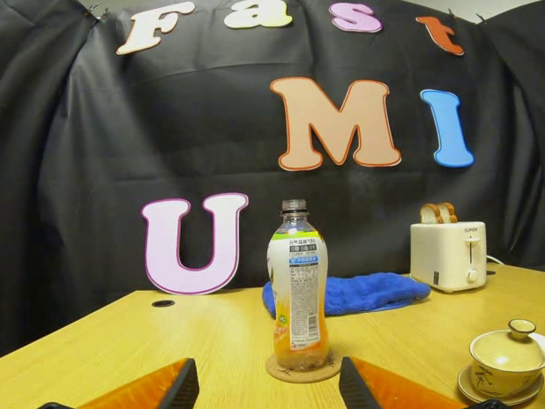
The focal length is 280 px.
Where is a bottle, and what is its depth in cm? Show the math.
Location: (294, 251)
Opposite edges: (272, 285), (326, 284)
Size in the image = sqrt((326 - 272)**2 + (285 - 284)**2) = 54 px
Real size ~ 5.3 cm
Distance from the camera = focal length * real size / size in the image = 280 * 5.3 / 54 = 27.5 cm
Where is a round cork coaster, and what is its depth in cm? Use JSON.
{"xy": [287, 375], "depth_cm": 27.7}
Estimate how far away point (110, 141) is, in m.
0.673
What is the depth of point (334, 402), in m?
0.218
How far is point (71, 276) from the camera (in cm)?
67.0
